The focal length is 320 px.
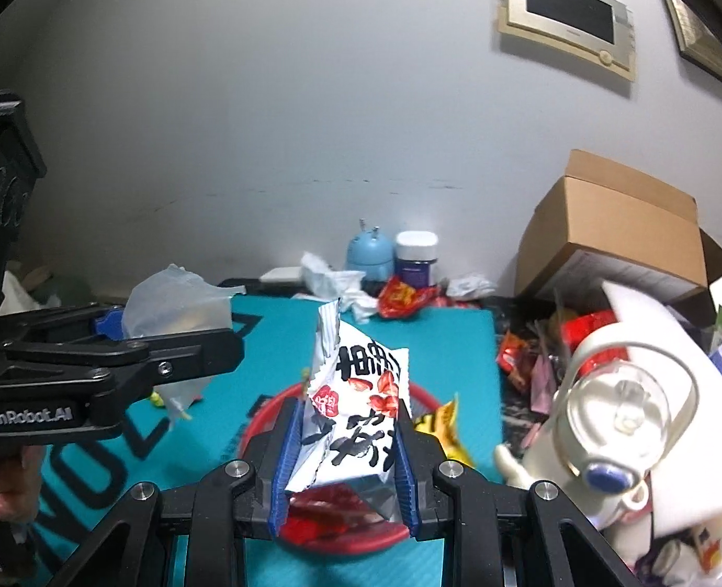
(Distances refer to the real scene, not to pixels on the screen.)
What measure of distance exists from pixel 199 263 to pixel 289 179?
342mm

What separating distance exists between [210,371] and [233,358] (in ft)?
0.039

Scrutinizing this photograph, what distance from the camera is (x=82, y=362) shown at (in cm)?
7.4

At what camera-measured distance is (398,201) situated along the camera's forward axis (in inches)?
21.00

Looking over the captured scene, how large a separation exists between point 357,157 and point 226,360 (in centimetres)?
47.5

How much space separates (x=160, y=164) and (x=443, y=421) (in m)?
0.792

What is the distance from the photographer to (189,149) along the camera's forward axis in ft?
1.931

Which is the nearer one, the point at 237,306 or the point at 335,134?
the point at 335,134

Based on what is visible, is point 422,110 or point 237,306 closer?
point 422,110

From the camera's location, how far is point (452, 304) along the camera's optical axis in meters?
0.504

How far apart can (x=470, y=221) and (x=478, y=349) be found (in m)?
0.227

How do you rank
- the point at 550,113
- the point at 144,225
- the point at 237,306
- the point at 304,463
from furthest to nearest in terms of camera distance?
the point at 144,225
the point at 237,306
the point at 550,113
the point at 304,463

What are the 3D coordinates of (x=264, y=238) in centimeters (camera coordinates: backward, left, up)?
(-64.3, 19.8, 11.7)

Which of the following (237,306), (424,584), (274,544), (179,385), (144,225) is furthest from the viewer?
(144,225)

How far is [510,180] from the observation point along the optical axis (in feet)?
1.507

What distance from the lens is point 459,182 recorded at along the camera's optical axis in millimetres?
488

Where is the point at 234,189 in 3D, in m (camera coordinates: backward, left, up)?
(-0.608, 0.259, 0.220)

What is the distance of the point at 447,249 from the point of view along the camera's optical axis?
21.48 inches

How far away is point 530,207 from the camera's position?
18.41 inches

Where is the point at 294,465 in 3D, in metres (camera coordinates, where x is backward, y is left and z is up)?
(-0.082, 0.019, -0.049)

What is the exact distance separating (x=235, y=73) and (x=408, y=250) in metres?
0.477

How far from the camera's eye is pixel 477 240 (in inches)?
20.53

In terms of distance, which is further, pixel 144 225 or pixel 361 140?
pixel 144 225
